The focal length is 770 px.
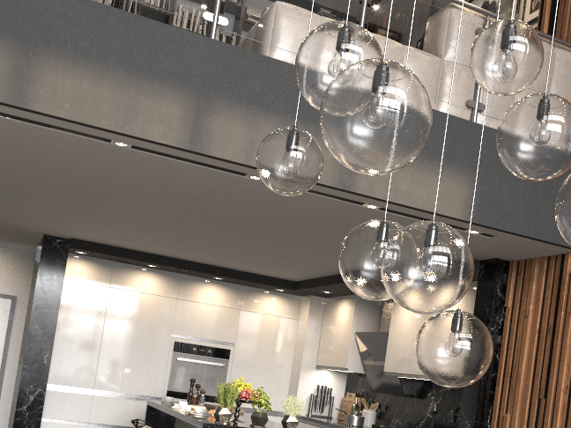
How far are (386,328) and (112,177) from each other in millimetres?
3771

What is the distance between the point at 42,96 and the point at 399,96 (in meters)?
2.72

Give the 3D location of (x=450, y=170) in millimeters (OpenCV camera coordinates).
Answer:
(985, -258, 4640)

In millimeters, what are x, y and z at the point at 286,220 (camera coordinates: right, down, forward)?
(11, 51, 5473)

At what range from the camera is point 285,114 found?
4.32 metres

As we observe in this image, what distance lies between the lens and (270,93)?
431cm

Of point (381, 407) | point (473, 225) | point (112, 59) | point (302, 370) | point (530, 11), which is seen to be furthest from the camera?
point (302, 370)

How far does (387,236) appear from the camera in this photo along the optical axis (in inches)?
85.1

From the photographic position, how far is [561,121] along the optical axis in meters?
2.05

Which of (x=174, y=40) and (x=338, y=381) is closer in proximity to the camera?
(x=174, y=40)

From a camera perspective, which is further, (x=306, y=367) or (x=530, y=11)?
(x=306, y=367)

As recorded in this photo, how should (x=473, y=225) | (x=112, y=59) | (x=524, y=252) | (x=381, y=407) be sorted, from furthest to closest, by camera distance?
(x=381, y=407)
(x=524, y=252)
(x=473, y=225)
(x=112, y=59)

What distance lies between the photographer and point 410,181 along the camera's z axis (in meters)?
4.53

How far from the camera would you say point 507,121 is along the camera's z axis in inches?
83.8

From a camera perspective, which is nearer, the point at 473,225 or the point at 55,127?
the point at 55,127

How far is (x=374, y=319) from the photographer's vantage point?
325 inches

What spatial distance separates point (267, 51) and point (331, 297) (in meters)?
4.80

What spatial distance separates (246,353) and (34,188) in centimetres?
387

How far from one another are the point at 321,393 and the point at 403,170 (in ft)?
15.9

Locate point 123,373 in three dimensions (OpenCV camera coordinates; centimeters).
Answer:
(-177, 174, 841)

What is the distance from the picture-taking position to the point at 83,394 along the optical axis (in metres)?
8.24

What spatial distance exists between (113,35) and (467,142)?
2084 millimetres

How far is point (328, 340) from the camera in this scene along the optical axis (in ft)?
28.5
